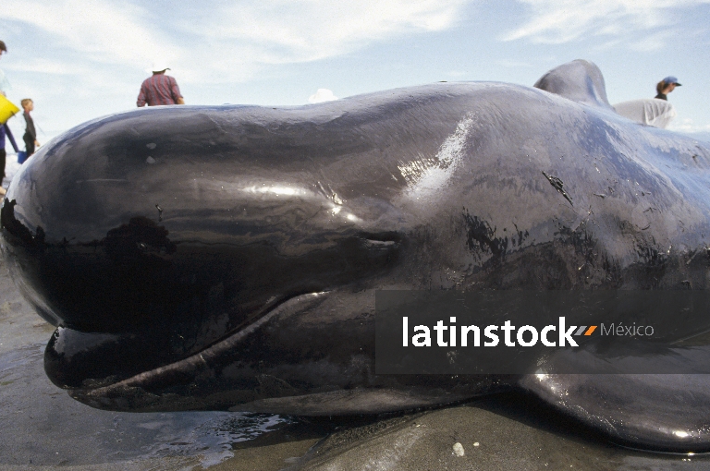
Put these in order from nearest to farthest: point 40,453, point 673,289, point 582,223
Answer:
point 40,453 → point 582,223 → point 673,289

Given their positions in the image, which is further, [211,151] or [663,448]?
[663,448]

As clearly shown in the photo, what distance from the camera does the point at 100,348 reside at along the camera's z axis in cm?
204

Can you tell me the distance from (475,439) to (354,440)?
0.53 meters

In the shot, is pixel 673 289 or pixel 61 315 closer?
pixel 61 315

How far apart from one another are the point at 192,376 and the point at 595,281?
2.05 m

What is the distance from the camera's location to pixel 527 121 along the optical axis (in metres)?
2.83

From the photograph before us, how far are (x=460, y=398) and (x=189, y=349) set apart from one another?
4.34 feet

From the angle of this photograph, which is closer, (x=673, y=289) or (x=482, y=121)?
(x=482, y=121)

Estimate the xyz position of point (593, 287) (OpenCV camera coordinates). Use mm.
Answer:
(1230, 270, 2789)

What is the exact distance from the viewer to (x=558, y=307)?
8.79 ft

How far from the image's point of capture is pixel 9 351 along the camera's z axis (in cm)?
354

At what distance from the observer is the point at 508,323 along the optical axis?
2.54 m

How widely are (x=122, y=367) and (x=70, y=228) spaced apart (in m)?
0.60

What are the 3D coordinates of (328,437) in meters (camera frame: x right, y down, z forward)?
(-0.12, 0.91, 2.37)

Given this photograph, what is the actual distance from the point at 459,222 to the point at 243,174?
976 mm

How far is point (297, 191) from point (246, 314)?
53 cm

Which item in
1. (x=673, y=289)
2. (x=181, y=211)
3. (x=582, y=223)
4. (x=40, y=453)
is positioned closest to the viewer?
(x=181, y=211)

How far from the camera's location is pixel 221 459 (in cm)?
224

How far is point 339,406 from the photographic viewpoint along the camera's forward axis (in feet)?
7.78

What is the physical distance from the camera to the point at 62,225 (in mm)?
1849

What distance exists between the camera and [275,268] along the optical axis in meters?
2.05

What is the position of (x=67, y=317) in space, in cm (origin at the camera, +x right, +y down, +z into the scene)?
(-111, 32, 200)
